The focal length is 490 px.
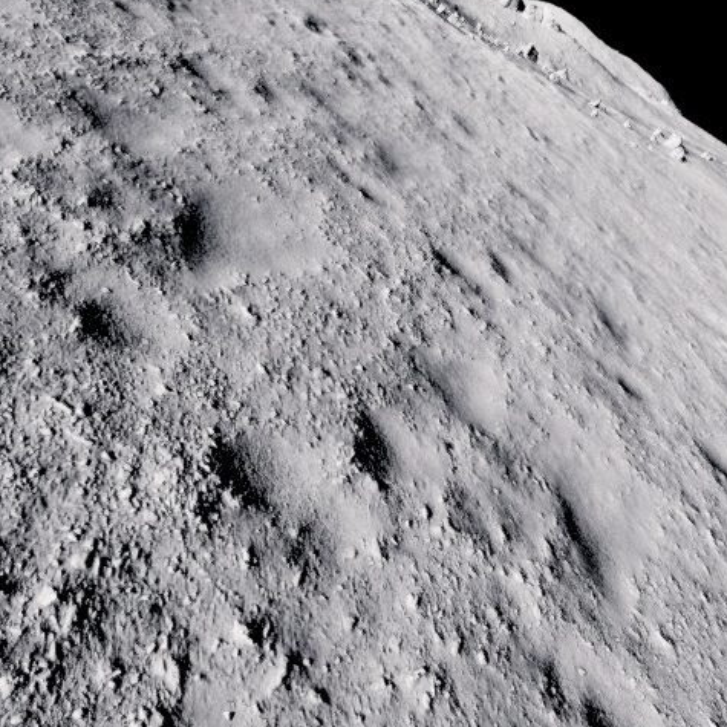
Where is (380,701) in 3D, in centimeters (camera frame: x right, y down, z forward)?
(9, 176, 252)

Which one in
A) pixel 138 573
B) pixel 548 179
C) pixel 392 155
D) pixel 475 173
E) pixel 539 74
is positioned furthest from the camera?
pixel 539 74

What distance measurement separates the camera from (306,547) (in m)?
2.88

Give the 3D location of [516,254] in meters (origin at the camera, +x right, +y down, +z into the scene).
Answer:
(2.31, -1.63, 7.32)

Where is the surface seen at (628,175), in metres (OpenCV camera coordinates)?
(7.46, -5.30, 13.62)

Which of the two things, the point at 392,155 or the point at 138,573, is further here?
the point at 392,155

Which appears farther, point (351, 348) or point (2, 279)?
point (351, 348)

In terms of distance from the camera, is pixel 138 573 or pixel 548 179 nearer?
pixel 138 573

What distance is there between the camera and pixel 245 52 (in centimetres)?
769

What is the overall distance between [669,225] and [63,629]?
45.8 ft

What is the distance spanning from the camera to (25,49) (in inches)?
192

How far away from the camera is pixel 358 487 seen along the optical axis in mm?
3337

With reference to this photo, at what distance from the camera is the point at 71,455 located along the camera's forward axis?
2608 mm

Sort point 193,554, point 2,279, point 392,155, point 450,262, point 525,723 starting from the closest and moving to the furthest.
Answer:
point 193,554 < point 525,723 < point 2,279 < point 450,262 < point 392,155

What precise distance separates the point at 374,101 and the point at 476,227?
11.6ft

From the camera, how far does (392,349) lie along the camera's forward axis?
4.53m

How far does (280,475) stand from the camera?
312 centimetres

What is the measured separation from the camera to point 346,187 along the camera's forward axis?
628 cm

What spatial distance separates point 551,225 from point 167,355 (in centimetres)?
764

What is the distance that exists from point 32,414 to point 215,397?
3.24 feet

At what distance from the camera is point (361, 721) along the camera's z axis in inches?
95.1

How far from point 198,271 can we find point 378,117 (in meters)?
6.02

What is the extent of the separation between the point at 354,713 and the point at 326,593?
0.59 meters
